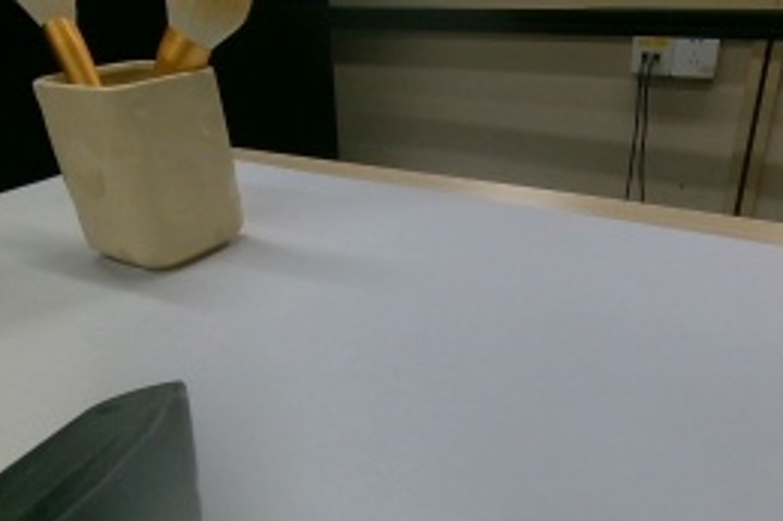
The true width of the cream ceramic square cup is 9.6 cm.
